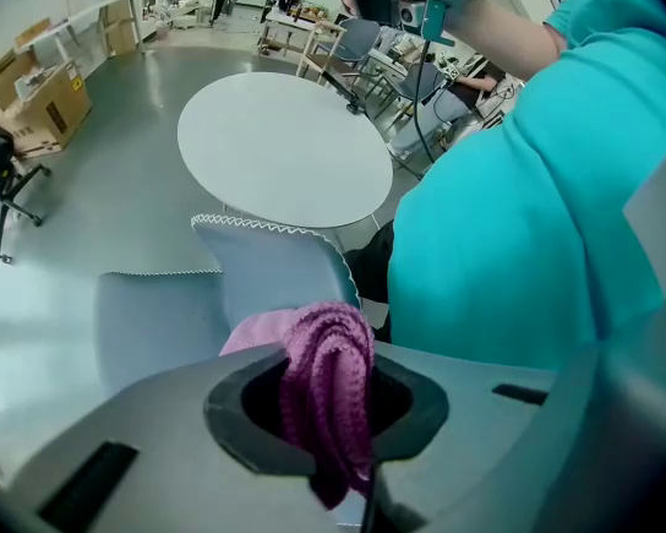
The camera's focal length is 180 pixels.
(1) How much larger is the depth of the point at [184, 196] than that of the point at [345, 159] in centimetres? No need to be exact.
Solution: 40
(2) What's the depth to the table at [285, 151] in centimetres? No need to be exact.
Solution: 33
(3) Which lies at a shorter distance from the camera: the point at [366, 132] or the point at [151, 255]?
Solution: point at [366, 132]
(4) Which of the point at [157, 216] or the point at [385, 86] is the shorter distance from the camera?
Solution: point at [157, 216]
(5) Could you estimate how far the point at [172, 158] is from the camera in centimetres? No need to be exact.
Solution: 77
